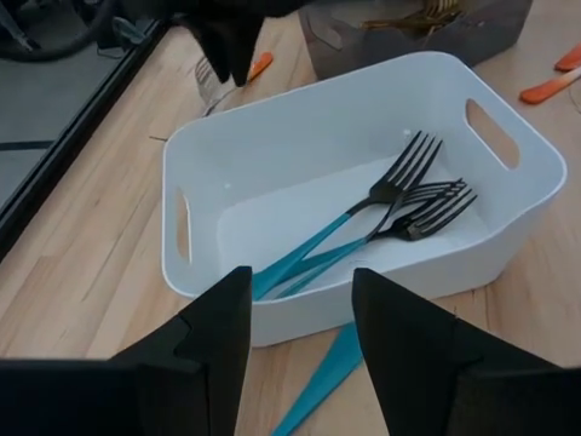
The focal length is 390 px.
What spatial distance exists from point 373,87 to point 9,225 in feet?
1.087

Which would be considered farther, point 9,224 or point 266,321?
point 9,224

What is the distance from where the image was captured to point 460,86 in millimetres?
248

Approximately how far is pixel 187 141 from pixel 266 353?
0.481 ft

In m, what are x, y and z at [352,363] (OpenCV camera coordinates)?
(0.035, 0.081, 0.219)

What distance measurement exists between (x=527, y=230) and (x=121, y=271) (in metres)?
0.267

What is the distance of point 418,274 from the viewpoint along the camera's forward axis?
20.0cm

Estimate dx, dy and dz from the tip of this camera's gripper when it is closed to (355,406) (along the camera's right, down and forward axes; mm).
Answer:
(29, 79, 96)

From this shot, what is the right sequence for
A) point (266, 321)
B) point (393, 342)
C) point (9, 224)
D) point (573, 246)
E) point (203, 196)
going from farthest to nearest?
point (9, 224) > point (203, 196) > point (573, 246) > point (266, 321) > point (393, 342)

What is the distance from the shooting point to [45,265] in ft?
1.031

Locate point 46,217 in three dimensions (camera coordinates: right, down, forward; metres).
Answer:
(-0.227, -0.001, 0.354)

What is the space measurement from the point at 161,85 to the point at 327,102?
0.279 metres

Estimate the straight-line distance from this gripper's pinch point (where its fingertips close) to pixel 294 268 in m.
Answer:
0.146

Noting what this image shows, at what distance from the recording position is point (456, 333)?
69 millimetres

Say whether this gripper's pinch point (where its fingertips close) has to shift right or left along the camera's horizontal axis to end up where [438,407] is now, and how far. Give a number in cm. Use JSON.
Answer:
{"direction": "right", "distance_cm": 1.9}

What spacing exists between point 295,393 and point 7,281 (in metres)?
0.258

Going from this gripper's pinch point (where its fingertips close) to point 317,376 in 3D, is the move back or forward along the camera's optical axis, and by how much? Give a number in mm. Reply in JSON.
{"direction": "forward", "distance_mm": 108}

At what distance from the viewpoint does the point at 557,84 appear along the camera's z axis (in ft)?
1.086

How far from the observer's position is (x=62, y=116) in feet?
7.229

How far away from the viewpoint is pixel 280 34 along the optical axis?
0.492 metres

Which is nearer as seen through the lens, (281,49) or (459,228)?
(459,228)

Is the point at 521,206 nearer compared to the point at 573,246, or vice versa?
the point at 521,206

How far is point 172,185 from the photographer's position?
0.798 feet

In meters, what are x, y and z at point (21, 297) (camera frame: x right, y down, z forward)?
(-0.212, 0.062, 0.296)

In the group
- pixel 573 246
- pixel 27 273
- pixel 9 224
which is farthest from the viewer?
pixel 9 224

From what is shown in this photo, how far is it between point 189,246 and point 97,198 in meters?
0.174

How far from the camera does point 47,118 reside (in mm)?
2237
